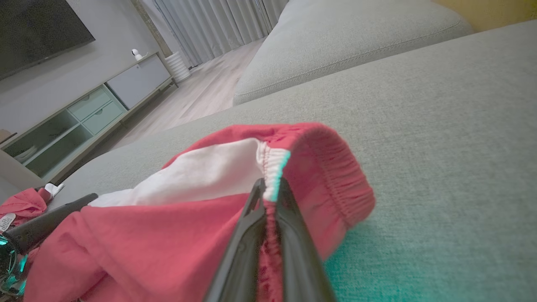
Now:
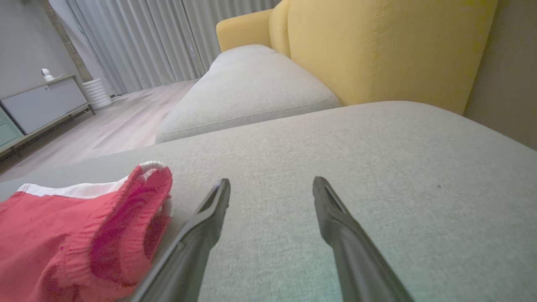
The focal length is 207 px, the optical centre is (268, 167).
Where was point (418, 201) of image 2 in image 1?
out of view
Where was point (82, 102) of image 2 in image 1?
[167, 77]
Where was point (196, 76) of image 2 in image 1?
[263, 35]
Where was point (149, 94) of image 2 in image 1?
[220, 61]
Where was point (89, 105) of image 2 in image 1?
[172, 79]
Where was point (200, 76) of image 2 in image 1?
[269, 32]
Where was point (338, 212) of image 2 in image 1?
on the gripper
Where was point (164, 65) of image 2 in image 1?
[231, 28]
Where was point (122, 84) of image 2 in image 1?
[197, 55]
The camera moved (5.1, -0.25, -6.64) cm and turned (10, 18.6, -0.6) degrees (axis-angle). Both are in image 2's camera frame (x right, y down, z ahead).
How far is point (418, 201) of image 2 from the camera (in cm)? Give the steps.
In image 1: out of view, so can't triangulate
Depth by eye ≈ 18.0 cm
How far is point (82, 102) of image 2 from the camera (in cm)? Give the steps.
In image 1: (167, 77)
Lens distortion: too large to triangulate
Depth by eye ≈ 236.6 cm
